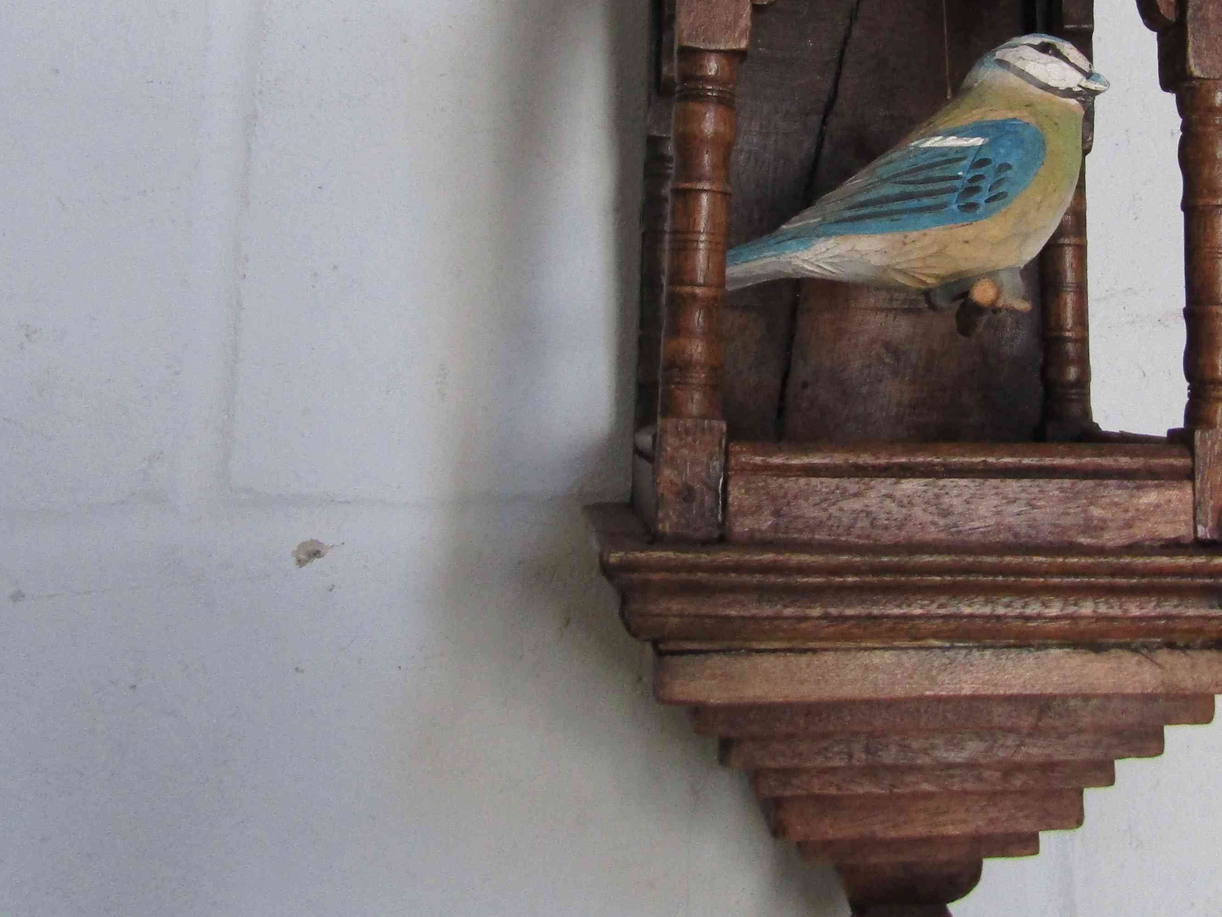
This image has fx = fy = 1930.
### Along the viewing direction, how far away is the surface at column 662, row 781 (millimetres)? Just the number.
656

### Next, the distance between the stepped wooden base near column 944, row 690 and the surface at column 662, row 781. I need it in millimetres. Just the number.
155

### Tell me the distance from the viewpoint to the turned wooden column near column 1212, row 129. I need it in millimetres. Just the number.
568

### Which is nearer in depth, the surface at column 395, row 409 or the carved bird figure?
carved bird figure

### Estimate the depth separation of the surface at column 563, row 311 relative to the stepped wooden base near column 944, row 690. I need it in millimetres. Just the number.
136

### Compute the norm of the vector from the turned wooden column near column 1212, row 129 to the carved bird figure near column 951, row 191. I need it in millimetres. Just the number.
79

